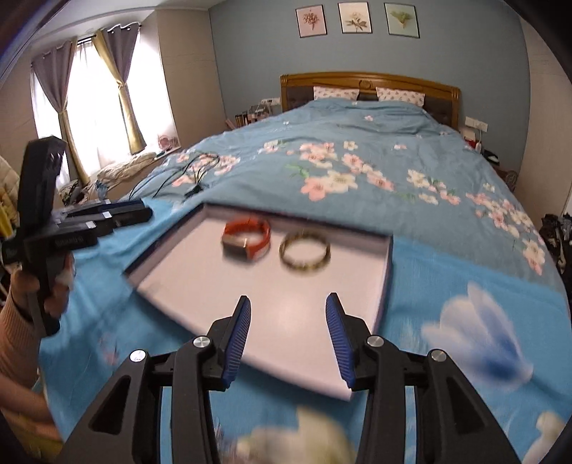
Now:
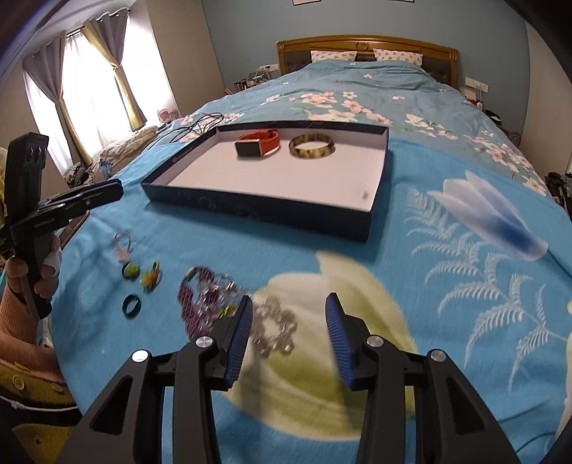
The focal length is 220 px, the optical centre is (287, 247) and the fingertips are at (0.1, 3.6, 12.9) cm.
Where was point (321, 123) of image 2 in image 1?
[318, 221]
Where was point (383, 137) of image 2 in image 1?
[386, 245]
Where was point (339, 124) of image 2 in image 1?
[338, 223]
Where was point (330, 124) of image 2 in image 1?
[327, 222]
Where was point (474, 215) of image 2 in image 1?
[466, 351]
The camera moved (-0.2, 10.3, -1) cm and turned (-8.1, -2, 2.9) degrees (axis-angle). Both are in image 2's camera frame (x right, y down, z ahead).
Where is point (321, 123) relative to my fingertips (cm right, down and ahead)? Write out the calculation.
Match in image 1: (318, 221)
Lens distortion: too large to triangulate
Depth ≈ 27.6 cm
Right of the camera ≈ 4.8 cm
Down from the camera ≈ -17.8 cm
Offset = (right, down, depth) - fingertips = (4.8, -17.8, 27.6) - (0.1, 3.6, 12.9) = (4.7, -21.4, 14.7) cm
Is that point where the fingertips would close? no
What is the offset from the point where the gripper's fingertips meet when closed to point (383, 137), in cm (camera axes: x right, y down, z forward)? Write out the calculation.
Match in image 1: (386, 245)
Lens distortion: too large to triangulate
Depth ≈ 24.6 cm
Right of the camera ≈ 12.8 cm
Down from the camera ≈ -14.7 cm
Offset = (right, down, depth) - fingertips = (12.8, -14.7, 24.6) - (0.1, 3.6, 12.9) = (12.7, -18.3, 11.7) cm
Is that point where the fingertips would close? no
